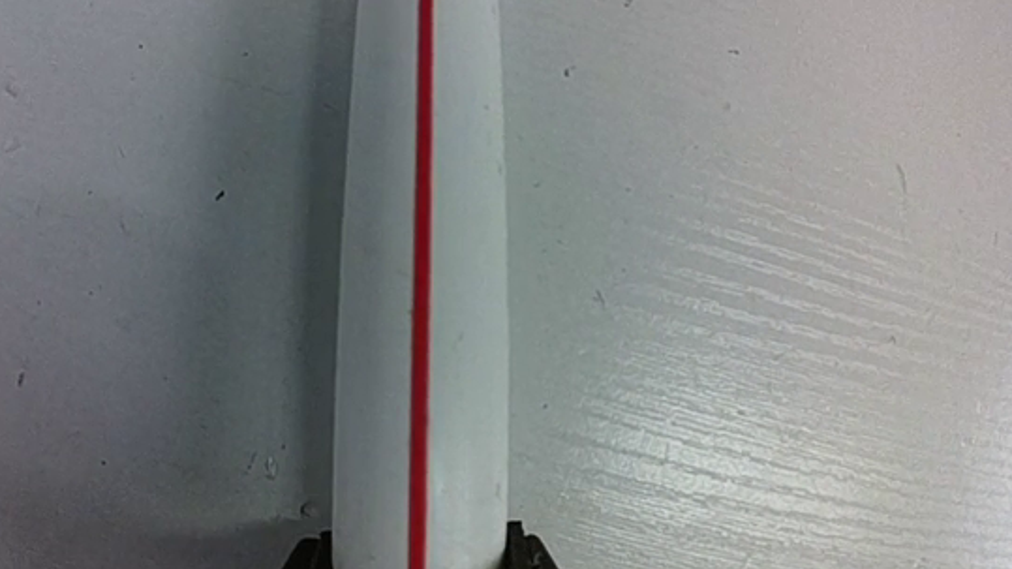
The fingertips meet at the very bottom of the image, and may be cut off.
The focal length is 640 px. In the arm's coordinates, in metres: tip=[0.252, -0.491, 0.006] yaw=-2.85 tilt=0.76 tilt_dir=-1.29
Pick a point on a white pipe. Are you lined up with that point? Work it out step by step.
White pipe: at (423, 340)
Going straight down, the gripper lands at: (426, 554)
Error right in the picture ~ 0.000 m
Error up in the picture ~ 0.035 m
Picture right, in the arm's axes = (cos(yaw), sin(yaw)) = (cos(-2.85), sin(-2.85)) = (-0.958, -0.287)
Picture up, in the arm's axes = (-sin(yaw), cos(yaw)) = (0.287, -0.958)
Move = error right * picture right + error up * picture up = 0.000 * (-0.958, -0.287) + 0.035 * (0.287, -0.958) = (0.010, -0.034) m
New position = tip + move = (0.252, -0.491) + (0.010, -0.034) = (0.262, -0.525) m
Length of the move = sqrt(0.010**2 + (-0.034)**2) = 0.035 m
Lined up (within 0.02 m)? 0.035 >= 0.02, so no
